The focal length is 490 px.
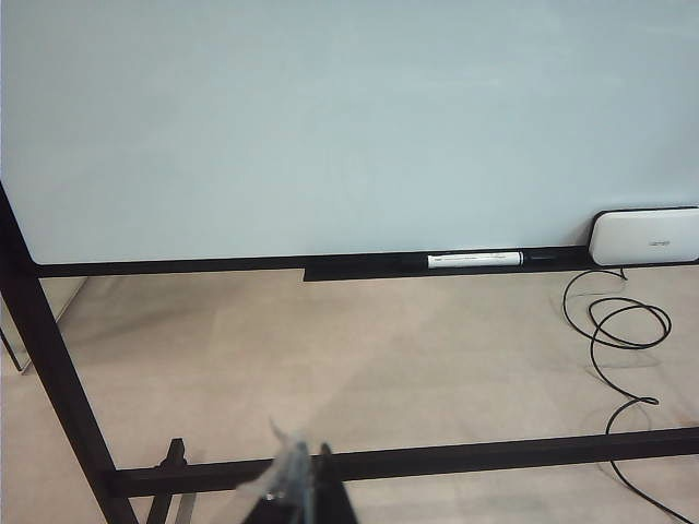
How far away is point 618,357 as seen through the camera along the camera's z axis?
1414 millimetres

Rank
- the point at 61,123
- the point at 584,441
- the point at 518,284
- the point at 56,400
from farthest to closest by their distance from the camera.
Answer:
1. the point at 518,284
2. the point at 584,441
3. the point at 56,400
4. the point at 61,123

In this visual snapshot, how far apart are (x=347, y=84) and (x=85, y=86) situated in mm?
240

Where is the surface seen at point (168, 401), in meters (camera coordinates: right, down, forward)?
(-0.504, 0.366, 1.320)

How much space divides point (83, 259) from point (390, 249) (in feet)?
1.110

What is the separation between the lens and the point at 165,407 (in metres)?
1.301

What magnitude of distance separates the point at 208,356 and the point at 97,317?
459 millimetres

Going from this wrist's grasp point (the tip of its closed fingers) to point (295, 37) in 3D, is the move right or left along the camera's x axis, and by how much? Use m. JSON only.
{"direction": "left", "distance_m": 0.048}

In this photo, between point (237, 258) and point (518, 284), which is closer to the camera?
point (237, 258)

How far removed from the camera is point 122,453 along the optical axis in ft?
3.878

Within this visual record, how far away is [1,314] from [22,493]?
0.766 meters

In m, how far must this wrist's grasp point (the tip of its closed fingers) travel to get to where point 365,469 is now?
0.716

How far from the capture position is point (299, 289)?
5.756ft

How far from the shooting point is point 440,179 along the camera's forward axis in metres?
0.526

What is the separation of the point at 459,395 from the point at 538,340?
348mm

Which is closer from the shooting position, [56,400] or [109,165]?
[109,165]

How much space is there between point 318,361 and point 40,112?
1072 millimetres

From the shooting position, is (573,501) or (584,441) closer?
(584,441)

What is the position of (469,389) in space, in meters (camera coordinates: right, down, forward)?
(0.294, 0.336, 1.326)

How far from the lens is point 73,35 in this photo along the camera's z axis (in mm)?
433

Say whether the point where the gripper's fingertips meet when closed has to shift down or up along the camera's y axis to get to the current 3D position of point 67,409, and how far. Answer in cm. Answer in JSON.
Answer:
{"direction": "down", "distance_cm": 15.1}

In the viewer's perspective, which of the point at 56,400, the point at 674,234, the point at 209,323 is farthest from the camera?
the point at 209,323

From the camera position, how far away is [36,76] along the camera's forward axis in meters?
0.448

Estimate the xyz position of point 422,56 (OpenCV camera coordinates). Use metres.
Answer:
(0.058, -0.192, 0.462)

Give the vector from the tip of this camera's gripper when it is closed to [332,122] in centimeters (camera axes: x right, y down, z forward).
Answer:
(-1.7, -17.6, 39.3)

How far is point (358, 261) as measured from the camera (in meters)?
0.562

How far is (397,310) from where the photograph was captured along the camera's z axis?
163.1 cm
